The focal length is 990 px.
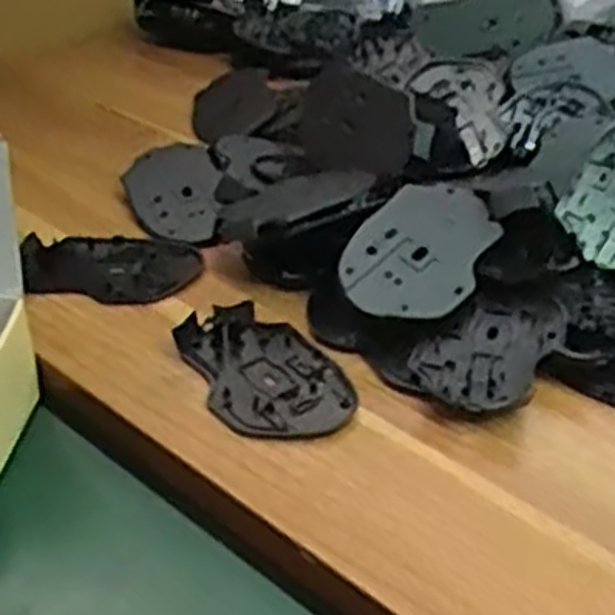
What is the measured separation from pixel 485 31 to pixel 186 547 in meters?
0.57

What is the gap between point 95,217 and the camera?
0.79 meters

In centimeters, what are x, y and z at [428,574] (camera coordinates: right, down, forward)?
(5.3, 11.6, 42.6)

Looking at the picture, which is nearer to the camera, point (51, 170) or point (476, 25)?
point (51, 170)

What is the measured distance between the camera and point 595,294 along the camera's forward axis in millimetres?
590

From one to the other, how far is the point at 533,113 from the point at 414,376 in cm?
29.6

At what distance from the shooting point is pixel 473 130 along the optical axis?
0.69 meters

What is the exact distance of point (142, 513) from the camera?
46.8cm

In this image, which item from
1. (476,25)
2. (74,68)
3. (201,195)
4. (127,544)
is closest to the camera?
(127,544)

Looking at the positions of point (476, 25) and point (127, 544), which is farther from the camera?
point (476, 25)

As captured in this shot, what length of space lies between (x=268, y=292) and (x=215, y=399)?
10.6cm

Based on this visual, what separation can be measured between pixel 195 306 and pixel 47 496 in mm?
148

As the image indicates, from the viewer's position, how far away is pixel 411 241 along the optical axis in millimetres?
578

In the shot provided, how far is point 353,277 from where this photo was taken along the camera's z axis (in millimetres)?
560

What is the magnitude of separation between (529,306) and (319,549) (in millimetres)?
204

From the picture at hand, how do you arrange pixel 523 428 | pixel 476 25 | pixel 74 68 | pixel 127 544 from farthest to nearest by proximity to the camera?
1. pixel 74 68
2. pixel 476 25
3. pixel 523 428
4. pixel 127 544

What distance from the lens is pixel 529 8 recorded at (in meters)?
0.84

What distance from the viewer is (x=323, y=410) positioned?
0.52 meters

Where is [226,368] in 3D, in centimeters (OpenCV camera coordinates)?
(-4.5, 3.4, 55.2)

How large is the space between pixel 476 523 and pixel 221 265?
0.27 m

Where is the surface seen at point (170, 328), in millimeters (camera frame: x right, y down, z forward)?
(-79, 12, 574)

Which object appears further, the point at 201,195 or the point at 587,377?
the point at 201,195

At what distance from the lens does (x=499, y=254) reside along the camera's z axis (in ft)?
1.89
